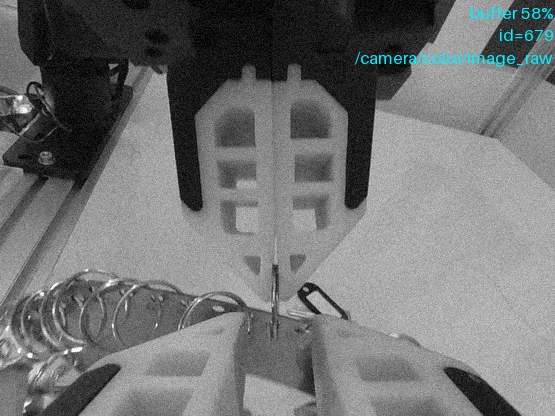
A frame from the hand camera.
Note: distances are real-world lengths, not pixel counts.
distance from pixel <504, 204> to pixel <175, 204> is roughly 47 centimeters
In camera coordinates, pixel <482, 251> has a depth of 40 centimeters.
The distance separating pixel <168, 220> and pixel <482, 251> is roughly 36 centimeters.
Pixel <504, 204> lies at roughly 51 centimeters from the camera.
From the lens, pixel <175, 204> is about 32 centimeters away.
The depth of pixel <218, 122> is 9 centimeters.
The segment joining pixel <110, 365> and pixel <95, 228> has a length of 24 centimeters.
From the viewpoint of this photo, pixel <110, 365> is 6 centimeters away.
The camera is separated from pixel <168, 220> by 30 centimeters.
